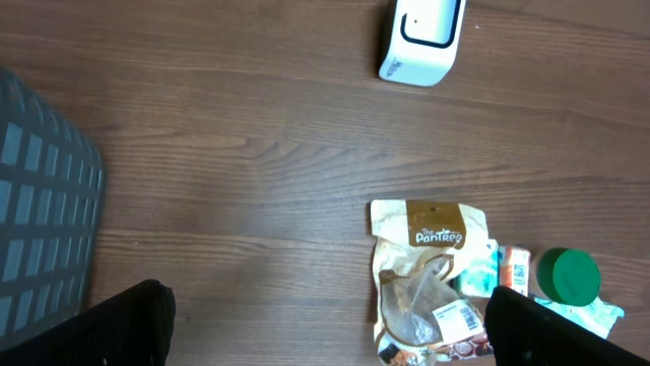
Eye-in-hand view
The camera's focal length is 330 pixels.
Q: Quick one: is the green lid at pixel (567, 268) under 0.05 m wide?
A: No
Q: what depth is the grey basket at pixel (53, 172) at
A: Roughly 0.255 m
